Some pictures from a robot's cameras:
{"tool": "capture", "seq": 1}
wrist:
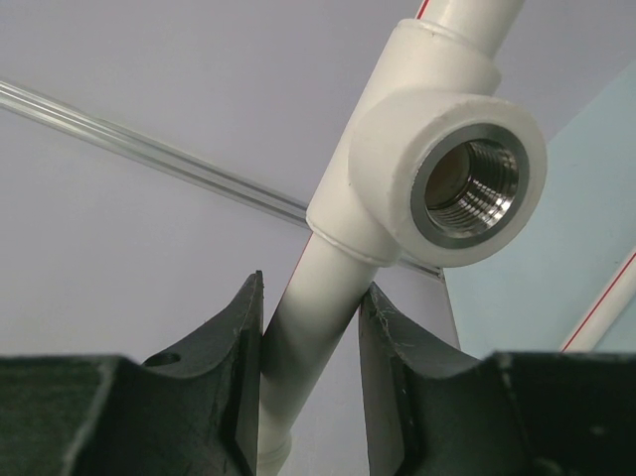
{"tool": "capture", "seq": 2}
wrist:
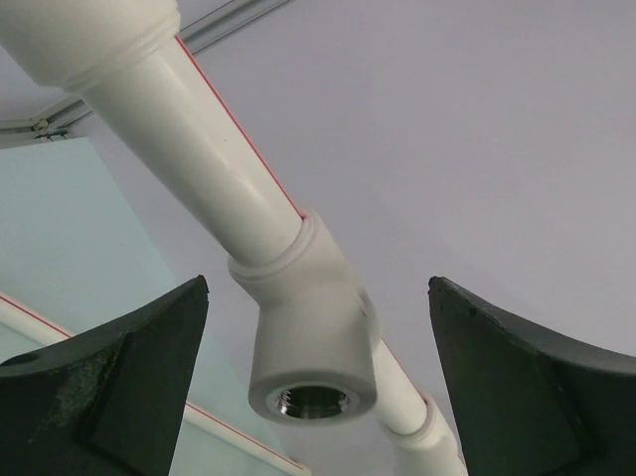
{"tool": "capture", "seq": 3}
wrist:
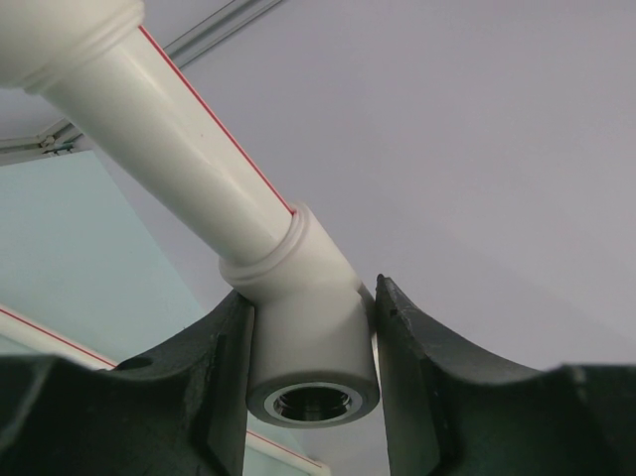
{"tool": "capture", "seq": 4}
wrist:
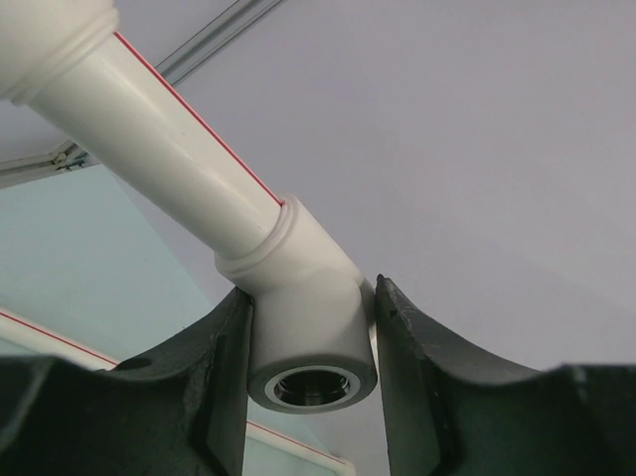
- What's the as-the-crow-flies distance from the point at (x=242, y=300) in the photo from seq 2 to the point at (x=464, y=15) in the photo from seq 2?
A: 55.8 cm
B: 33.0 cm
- A
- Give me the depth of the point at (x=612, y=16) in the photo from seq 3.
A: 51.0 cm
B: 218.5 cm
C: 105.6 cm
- A
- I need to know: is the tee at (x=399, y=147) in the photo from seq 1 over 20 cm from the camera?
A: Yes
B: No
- B
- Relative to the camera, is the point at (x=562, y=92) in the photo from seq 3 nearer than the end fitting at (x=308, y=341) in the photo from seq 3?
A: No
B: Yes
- A
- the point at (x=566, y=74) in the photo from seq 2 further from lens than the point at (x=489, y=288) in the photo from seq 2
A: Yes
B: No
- B
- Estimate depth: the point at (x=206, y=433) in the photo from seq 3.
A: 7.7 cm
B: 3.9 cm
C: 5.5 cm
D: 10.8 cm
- A
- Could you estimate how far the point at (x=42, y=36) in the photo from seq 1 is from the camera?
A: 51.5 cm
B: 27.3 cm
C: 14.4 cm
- A
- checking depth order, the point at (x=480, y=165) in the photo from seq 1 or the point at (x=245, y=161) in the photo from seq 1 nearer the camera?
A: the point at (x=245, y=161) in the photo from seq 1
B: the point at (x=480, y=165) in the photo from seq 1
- B
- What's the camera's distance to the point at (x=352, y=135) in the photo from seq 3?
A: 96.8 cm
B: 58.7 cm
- B
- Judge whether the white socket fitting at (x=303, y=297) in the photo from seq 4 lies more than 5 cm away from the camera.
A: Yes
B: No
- A
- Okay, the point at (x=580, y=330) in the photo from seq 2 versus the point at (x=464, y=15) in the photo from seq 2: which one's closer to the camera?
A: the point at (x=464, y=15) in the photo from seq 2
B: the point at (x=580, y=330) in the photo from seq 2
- A
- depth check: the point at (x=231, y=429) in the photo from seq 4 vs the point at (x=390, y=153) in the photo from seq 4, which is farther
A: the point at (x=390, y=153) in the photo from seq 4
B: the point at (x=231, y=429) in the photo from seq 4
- A
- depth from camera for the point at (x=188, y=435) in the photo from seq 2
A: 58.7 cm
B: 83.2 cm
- A
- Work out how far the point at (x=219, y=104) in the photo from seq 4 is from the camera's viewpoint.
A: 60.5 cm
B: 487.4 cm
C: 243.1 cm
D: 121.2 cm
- A
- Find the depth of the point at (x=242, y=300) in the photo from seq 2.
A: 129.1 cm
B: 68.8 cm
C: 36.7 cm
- B
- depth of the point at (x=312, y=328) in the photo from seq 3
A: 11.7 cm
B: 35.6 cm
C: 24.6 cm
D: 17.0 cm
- A
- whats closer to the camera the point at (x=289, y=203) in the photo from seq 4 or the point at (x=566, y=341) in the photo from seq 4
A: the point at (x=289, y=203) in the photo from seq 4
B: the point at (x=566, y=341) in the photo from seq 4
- A
